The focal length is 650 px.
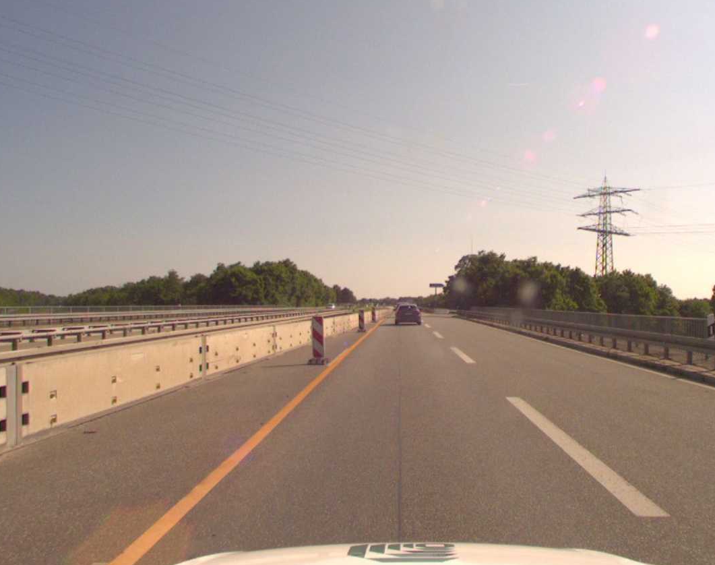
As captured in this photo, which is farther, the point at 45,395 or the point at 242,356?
the point at 242,356

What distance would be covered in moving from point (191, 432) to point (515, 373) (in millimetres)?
7983

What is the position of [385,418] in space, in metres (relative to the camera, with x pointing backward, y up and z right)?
(-8.54, -1.76, 0.40)

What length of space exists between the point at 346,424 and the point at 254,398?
2.94 m

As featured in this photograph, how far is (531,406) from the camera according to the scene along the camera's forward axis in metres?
9.31

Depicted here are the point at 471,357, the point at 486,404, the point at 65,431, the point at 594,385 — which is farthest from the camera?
the point at 471,357

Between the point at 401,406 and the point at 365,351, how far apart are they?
10.9 m

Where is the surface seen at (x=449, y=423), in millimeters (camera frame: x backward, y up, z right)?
(-8047, -1729, 1171)

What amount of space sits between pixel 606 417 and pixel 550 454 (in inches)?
96.6

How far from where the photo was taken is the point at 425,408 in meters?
9.19

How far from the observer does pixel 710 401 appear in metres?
9.62

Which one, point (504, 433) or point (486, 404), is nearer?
point (504, 433)

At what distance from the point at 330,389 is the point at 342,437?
13.7ft

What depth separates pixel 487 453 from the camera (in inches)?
251

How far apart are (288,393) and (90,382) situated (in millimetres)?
3244

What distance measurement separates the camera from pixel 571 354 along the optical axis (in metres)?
18.5

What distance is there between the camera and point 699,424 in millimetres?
7811

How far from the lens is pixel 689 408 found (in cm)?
899

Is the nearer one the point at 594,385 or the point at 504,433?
the point at 504,433

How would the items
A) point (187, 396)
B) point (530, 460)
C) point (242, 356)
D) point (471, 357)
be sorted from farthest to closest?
point (471, 357)
point (242, 356)
point (187, 396)
point (530, 460)

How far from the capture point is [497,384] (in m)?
11.8

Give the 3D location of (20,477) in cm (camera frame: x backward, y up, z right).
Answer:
(-585, -168, -292)

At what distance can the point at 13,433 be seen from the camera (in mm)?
7142
